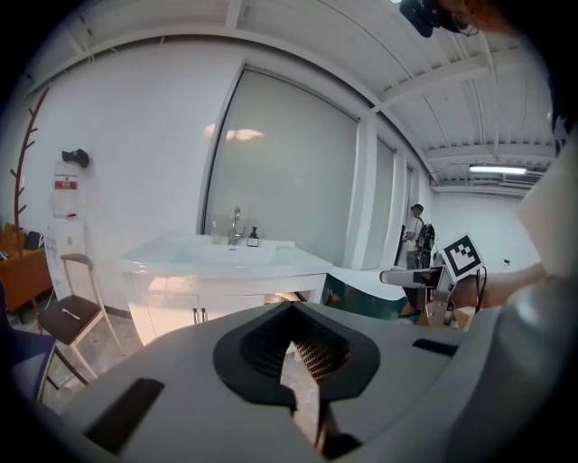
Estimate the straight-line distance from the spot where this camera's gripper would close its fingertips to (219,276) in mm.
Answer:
494

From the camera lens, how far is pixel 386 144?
1829 millimetres

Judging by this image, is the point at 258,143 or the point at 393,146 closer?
the point at 258,143

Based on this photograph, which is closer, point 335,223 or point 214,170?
point 214,170

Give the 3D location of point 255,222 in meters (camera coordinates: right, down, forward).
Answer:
(-0.294, -0.069, 1.136)

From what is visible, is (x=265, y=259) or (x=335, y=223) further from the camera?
(x=335, y=223)

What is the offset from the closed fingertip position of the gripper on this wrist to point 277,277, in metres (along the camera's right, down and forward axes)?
(-0.063, 0.159, 0.495)

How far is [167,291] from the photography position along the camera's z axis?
407 mm

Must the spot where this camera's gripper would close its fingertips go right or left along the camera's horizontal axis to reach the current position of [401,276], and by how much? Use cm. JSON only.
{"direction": "right", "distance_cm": 18.8}

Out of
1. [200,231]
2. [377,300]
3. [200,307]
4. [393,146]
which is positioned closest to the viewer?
[200,307]

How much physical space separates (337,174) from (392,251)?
160.9 centimetres

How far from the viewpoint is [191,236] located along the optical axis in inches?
31.08

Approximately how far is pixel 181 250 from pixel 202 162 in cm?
59.5

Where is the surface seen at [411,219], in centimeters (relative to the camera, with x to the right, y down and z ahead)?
(226.1, -21.7, 203.6)

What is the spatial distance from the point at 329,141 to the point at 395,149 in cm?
166.0

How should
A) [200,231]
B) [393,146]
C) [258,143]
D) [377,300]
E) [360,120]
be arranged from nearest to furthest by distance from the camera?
[377,300] < [200,231] < [258,143] < [360,120] < [393,146]

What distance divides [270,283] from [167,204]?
0.839 meters

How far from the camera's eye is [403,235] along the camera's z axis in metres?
2.091

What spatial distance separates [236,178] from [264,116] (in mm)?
667

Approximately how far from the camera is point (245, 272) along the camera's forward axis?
1.755 feet

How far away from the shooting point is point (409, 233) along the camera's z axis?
1997mm

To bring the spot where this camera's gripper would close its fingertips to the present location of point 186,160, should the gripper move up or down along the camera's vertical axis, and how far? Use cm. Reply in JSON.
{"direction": "up", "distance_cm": 52.9}

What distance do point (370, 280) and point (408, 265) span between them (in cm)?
169.3

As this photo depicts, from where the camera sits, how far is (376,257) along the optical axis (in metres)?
1.966

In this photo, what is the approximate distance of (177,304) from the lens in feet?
1.395

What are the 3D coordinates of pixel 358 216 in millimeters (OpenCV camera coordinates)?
(814, -169, 1497)

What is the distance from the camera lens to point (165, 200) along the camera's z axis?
707 millimetres
